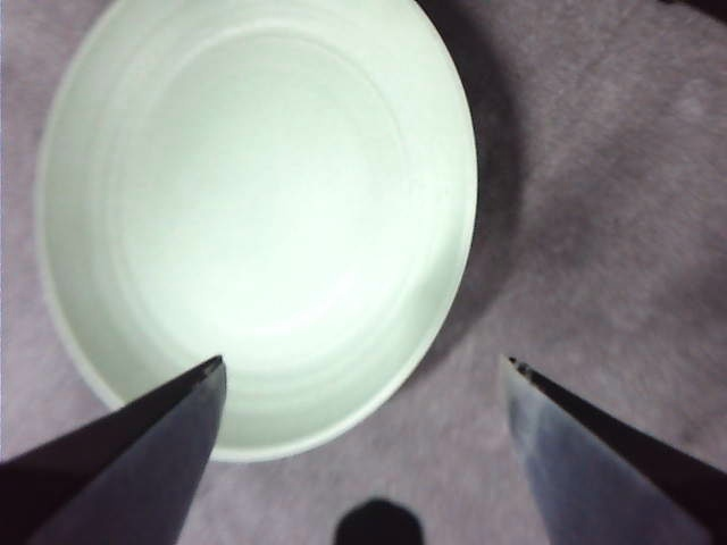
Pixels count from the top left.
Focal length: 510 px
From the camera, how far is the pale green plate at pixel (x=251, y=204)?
8.9 inches.
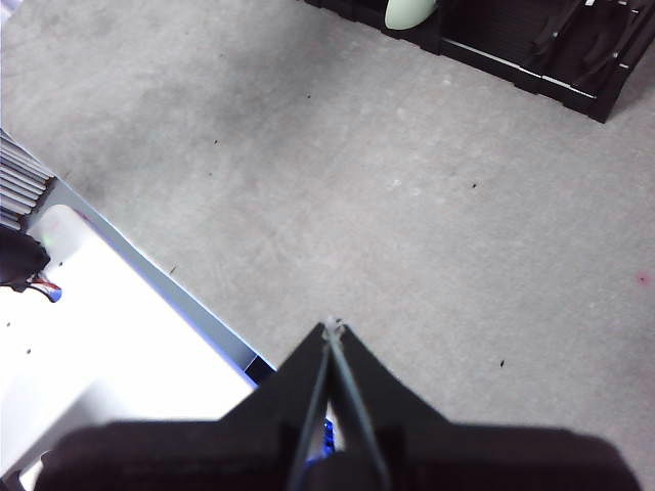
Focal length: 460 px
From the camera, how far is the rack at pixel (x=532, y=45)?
18.2 inches.
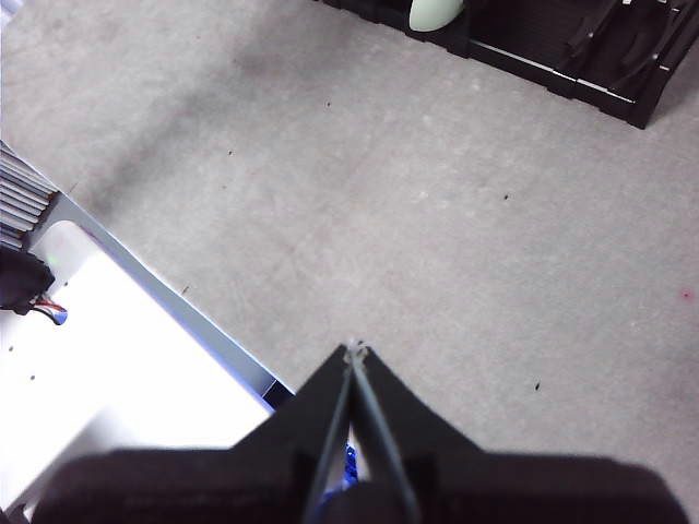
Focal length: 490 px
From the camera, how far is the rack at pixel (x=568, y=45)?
18.2 inches.
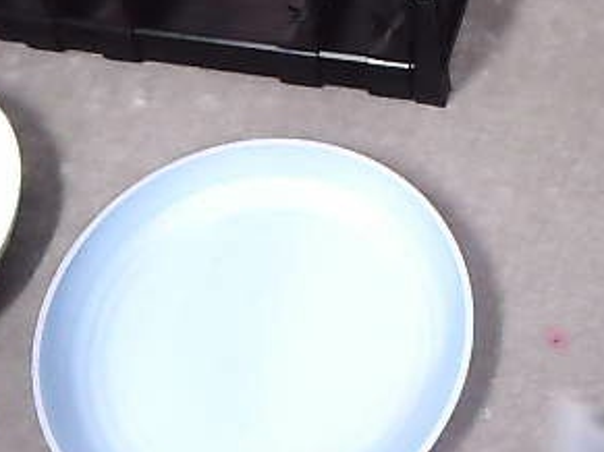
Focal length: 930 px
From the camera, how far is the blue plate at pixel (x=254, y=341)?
17.4 inches.
